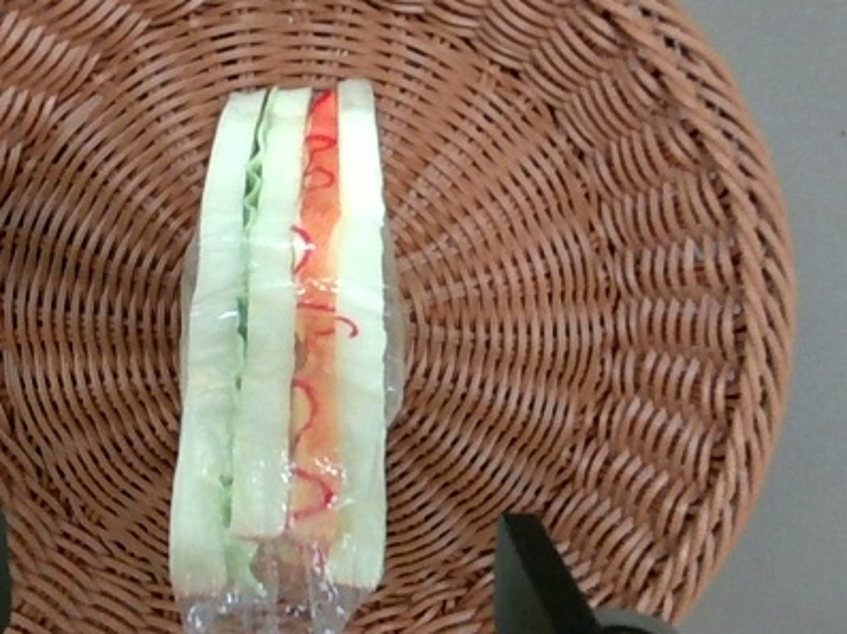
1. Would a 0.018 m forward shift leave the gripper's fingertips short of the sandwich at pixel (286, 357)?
yes
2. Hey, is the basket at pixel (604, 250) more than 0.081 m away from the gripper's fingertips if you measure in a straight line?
yes
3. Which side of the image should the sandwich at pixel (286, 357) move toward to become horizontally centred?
right
